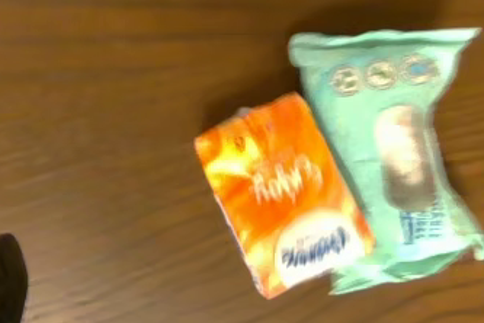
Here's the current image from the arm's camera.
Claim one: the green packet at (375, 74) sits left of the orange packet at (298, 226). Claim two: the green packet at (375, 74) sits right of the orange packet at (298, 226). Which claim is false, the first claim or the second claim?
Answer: the first claim
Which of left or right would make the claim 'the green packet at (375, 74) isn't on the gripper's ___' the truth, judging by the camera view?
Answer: left
